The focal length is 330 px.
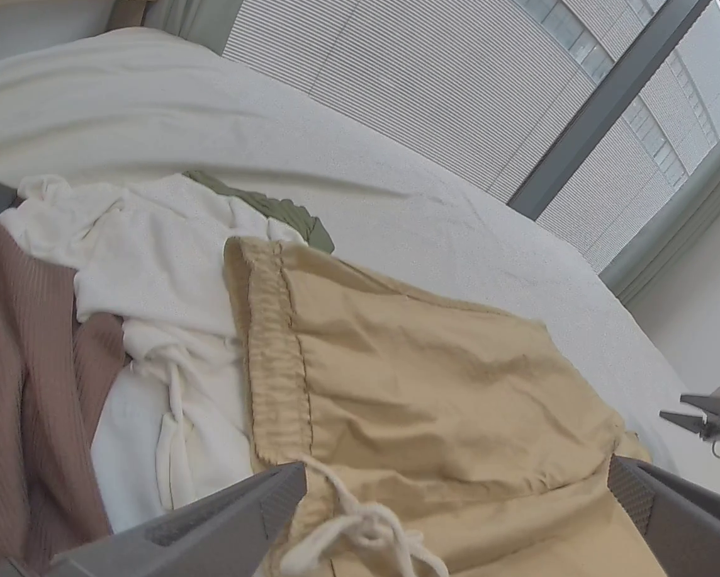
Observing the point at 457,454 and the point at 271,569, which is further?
the point at 457,454

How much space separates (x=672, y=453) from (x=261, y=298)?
0.668 meters

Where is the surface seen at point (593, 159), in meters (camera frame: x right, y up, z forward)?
(1.061, 0.638, 1.210)

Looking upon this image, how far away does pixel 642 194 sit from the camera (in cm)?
132.0

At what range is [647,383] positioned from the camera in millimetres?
538

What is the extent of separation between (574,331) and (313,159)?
582 millimetres

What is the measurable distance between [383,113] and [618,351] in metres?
1.120

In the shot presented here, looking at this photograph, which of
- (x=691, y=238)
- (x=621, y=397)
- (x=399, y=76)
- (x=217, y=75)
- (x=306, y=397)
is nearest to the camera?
(x=306, y=397)

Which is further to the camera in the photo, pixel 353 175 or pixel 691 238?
pixel 691 238

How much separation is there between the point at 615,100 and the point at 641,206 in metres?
0.745

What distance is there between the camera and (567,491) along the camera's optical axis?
0.713 feet

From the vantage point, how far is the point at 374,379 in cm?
19.3

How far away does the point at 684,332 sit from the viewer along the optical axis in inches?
49.80

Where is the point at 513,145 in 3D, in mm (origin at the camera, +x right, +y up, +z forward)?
(641, 643, 1252)

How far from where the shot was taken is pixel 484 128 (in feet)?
3.956

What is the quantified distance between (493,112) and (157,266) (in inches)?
53.91

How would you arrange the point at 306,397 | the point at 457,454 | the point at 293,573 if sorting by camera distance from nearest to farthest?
the point at 293,573, the point at 306,397, the point at 457,454

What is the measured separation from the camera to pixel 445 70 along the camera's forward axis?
106.8 centimetres

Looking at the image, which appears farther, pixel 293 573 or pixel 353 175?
pixel 353 175

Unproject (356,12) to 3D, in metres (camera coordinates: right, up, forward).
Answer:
(-0.067, 0.924, 0.927)

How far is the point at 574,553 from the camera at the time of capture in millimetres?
185

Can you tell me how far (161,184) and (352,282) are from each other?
0.202m

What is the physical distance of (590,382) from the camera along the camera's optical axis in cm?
41.5
